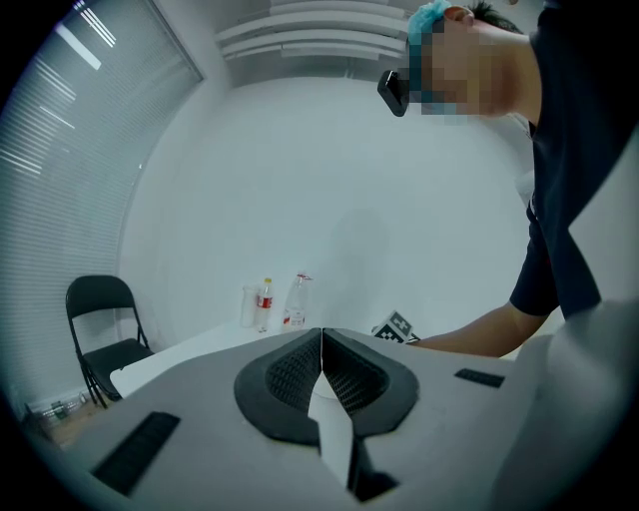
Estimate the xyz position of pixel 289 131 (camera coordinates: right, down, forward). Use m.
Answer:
(-0.199, -0.777, 0.775)

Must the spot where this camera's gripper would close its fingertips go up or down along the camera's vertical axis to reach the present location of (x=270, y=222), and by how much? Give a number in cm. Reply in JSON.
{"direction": "up", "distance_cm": 21.8}

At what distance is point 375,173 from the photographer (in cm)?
70.6

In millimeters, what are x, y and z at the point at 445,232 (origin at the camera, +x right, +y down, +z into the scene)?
(653, -122, 651)

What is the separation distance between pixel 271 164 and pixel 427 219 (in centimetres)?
89.5

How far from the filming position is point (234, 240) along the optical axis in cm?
71.6

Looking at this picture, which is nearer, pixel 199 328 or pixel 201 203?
pixel 199 328

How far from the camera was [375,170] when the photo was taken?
0.708 meters

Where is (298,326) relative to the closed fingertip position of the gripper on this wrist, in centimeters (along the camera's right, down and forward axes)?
(-10.6, 25.4, 49.4)

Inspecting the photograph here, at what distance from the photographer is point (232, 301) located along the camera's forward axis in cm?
68.4

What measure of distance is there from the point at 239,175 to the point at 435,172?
3.786ft

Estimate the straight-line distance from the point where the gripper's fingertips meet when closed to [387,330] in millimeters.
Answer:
256

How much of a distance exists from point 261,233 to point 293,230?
0.537 ft

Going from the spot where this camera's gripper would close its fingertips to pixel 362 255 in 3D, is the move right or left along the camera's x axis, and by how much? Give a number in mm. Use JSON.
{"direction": "right", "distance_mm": 182}

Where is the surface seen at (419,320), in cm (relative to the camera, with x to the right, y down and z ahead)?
(47.7, 31.7, 61.6)

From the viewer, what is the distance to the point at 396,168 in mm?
703

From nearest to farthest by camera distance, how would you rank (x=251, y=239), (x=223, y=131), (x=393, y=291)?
1. (x=393, y=291)
2. (x=251, y=239)
3. (x=223, y=131)

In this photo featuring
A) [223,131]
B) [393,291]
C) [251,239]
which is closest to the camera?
[393,291]

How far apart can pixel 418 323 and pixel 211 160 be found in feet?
5.189

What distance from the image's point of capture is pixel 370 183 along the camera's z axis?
27.62 inches

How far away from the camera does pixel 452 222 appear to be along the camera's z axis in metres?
0.654

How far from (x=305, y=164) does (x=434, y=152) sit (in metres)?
0.820

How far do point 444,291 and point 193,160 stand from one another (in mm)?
1828

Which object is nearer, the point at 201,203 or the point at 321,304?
the point at 321,304

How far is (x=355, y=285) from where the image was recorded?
2.152ft

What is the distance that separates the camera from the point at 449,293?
24.33 inches
